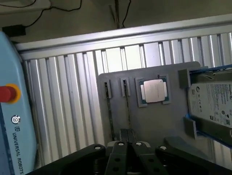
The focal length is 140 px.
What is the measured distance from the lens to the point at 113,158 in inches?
3.35

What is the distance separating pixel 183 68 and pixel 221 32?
0.11m

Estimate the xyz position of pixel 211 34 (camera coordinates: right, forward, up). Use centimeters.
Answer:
(19.8, 29.3, 11.2)

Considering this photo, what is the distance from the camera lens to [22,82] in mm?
267

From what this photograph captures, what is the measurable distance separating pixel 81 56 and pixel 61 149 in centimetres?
20.2

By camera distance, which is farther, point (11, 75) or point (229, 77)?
point (11, 75)

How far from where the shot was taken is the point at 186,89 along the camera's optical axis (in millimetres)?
285

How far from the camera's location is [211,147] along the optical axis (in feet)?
0.97

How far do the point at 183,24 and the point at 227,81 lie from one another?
6.61 inches

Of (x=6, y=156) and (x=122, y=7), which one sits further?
(x=122, y=7)

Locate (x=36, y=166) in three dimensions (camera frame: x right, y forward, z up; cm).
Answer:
(-17.1, 30.3, -16.5)

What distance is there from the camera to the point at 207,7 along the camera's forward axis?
3.675 ft

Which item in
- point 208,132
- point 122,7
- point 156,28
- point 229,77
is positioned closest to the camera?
point 229,77

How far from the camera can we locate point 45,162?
0.30m

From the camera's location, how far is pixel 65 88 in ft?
0.99

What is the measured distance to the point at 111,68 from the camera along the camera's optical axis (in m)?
0.30

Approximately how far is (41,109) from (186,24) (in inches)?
13.74
